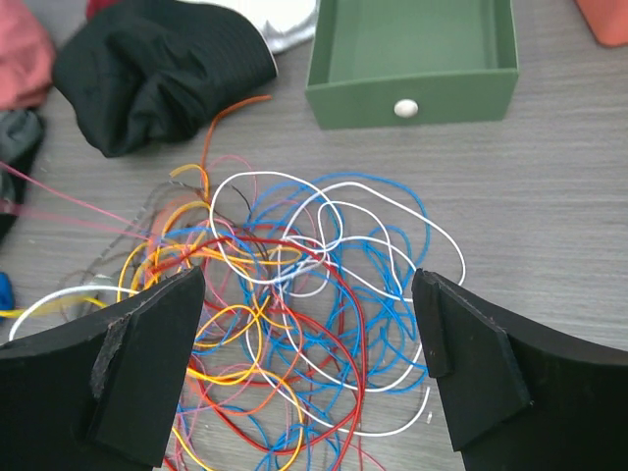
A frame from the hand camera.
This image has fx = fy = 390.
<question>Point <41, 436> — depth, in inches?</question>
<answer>2.6 inches</answer>
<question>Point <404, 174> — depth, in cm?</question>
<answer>37.3 centimetres</answer>
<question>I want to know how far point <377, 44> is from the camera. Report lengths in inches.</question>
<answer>17.0 inches</answer>
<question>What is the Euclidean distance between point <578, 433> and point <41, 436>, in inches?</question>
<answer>3.5 inches</answer>
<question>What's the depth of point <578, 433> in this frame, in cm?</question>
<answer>6.2 centimetres</answer>
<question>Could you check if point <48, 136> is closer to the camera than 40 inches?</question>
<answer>yes</answer>
